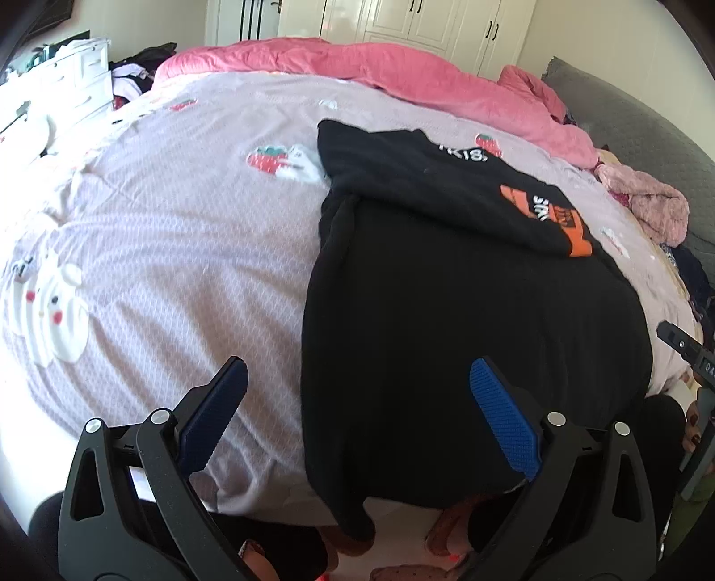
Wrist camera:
[request] Tell me the distance between the black sweatshirt at (469, 313) and the bedsheet at (178, 233). Measure in cm. Format: JSON
[reply] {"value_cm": 21.1}
[request] If I'm looking through this camera, how far away is the black sweatshirt at (469, 313)? Measure in cm. Format: JSON
[reply] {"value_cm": 16.7}
[request] Measure the surface at (400, 222) to the surface at (489, 217), straight line. Measure in cm. Format: JSON
[reply] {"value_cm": 9.9}
[request] Is the surface at (418, 463) at a shallower depth than the bedsheet at (178, 233)? Format: JSON
[reply] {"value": true}
[request] Camera-to-surface at (450, 423) range? Measure in cm. Format: JSON
[reply] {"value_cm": 12.5}
[request] i need the depth for the surface at (489, 217)
Measure in cm. Format: JSON
[reply] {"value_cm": 23.3}
[request] Is the surface at (400, 222) less than 37 cm away from where the picture was taken? Format: JSON
[reply] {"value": true}
[request] Estimate, in the real 3D scene, the distance from the surface at (464, 95) to the surface at (443, 270). Measure in cm. Format: JSON
[reply] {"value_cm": 54.8}
